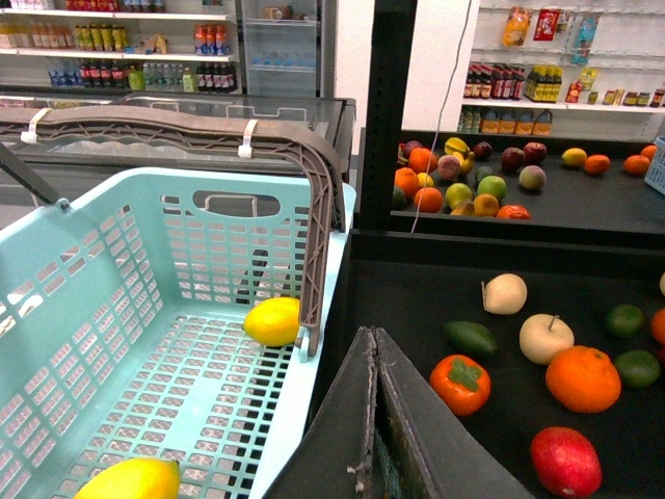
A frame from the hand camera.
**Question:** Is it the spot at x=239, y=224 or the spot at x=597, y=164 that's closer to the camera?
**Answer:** The spot at x=239, y=224 is the nearer one.

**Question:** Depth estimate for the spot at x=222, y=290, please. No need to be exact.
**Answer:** I'd estimate 539 millimeters.

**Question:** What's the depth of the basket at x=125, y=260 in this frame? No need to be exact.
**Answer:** Looks like 465 millimeters.

